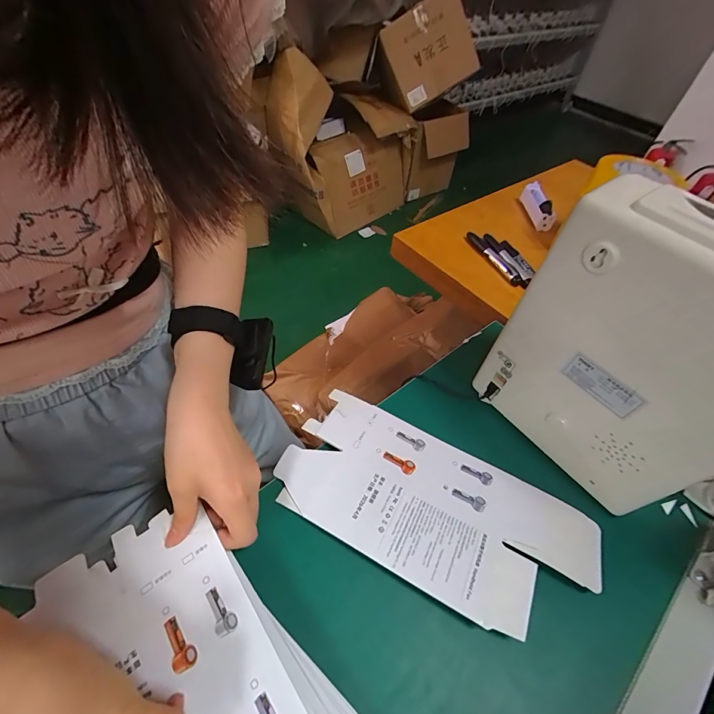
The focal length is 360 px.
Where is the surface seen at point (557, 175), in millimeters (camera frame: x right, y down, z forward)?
(515, -466, 935)

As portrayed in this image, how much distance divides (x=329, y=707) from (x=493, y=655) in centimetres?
12.8

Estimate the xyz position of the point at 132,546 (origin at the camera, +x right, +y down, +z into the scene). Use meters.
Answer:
(-0.176, 0.148, 0.286)

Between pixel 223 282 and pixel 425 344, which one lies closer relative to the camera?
pixel 223 282

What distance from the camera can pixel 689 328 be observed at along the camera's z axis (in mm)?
241

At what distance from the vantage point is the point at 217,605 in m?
0.257

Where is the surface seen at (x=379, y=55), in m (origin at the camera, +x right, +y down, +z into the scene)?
(0.109, -1.426, 1.723)

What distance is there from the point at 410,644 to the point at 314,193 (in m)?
1.873

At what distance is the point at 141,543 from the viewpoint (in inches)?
11.31

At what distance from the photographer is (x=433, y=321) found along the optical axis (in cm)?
106.7

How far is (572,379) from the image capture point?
1.027 feet

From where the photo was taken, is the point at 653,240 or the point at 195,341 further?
the point at 195,341

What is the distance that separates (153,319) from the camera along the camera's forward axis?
337mm

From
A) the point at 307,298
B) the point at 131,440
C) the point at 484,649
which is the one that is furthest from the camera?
the point at 307,298

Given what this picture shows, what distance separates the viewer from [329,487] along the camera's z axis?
336 mm

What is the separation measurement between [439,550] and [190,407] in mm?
234

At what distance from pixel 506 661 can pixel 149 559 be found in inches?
11.12

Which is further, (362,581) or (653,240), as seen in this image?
(362,581)

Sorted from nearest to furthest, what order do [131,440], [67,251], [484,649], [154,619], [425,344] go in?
[67,251], [154,619], [484,649], [131,440], [425,344]

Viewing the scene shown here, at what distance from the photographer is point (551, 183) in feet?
3.105

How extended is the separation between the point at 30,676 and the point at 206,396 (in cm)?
17.5

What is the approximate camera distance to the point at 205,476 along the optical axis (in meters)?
0.265

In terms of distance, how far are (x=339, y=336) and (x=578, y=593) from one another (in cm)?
101.4
